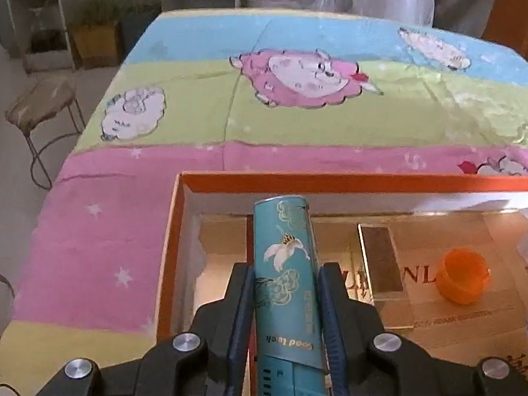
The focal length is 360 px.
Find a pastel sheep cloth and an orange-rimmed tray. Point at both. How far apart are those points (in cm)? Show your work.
Pastel sheep cloth: at (309, 76), depth ≈ 31.5 cm
Orange-rimmed tray: at (351, 182), depth ≈ 18.6 cm
Offset across the image ≈ 9.6 cm
Depth offset = 31.5 − 18.6 = 12.9 cm
Straight-line distance = √(offset across the image² + depth offset²) = √(9.6² + 12.9²) = 16.1 cm
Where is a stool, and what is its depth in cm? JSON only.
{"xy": [43, 100], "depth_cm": 87.9}
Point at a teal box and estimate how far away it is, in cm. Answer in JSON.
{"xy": [285, 299], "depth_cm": 11.7}
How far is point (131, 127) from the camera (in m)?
0.245
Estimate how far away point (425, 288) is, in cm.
17.2
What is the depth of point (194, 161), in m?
0.226
